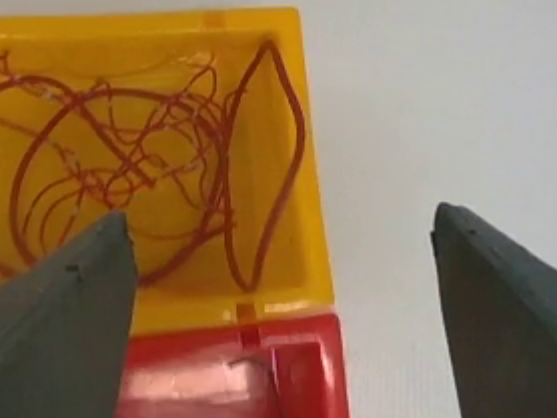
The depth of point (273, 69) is 305 mm.
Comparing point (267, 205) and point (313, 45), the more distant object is point (313, 45).
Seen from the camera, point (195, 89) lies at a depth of 348 mm.
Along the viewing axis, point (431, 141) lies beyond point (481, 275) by 284 mm.
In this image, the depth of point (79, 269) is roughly 112 mm.
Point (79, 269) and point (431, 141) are 309 mm apart.
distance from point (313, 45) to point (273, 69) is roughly 88 mm
